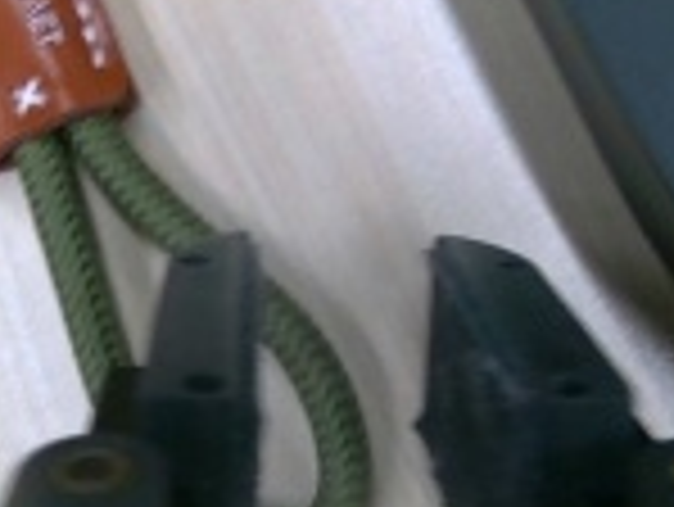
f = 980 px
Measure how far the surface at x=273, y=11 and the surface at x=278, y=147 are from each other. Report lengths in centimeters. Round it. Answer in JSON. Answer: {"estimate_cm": 2}
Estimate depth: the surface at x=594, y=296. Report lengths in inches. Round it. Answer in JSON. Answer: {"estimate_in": 5}
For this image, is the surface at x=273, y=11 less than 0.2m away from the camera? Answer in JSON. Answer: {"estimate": true}
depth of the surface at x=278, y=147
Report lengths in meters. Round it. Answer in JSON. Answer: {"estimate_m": 0.13}
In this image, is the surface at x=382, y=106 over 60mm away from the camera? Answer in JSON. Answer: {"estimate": true}
